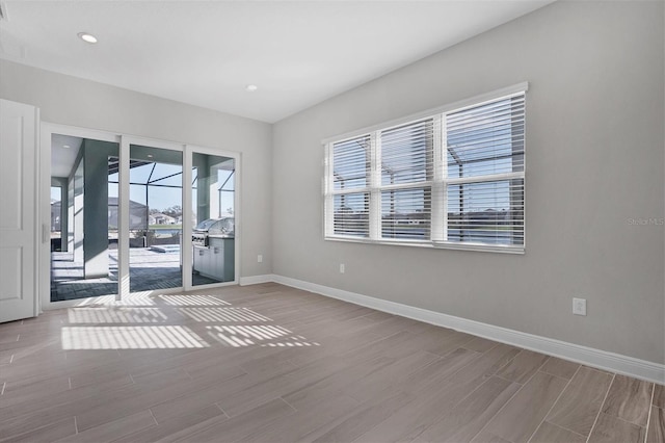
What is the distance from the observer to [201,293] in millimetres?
4820

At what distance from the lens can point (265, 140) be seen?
5.79 metres

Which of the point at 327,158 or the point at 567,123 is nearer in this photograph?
the point at 567,123

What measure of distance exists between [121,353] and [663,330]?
3897mm

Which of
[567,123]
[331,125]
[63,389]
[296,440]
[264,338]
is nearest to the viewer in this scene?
[296,440]

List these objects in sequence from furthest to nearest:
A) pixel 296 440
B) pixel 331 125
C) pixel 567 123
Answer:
pixel 331 125 > pixel 567 123 > pixel 296 440

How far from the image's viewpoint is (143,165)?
466 centimetres

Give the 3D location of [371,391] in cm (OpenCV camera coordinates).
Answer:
(24, 106, 208)

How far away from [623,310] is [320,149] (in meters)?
3.79

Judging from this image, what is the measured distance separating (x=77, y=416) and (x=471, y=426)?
210 centimetres

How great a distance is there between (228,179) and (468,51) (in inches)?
152

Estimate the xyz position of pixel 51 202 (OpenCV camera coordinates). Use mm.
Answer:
(-3328, -228, 3951)

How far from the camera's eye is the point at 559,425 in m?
1.74

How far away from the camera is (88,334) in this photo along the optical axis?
3111 millimetres

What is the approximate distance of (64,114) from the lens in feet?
13.0

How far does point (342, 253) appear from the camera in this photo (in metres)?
4.54

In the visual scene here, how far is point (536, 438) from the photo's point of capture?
5.34 ft

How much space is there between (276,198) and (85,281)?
293 centimetres

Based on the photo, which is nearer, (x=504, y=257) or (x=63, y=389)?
(x=63, y=389)

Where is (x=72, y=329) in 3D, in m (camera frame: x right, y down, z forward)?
(-2.54, 1.05, 3.25)

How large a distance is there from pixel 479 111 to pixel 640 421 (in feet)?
8.21

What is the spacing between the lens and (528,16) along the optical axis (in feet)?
9.14

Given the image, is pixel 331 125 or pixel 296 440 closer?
pixel 296 440
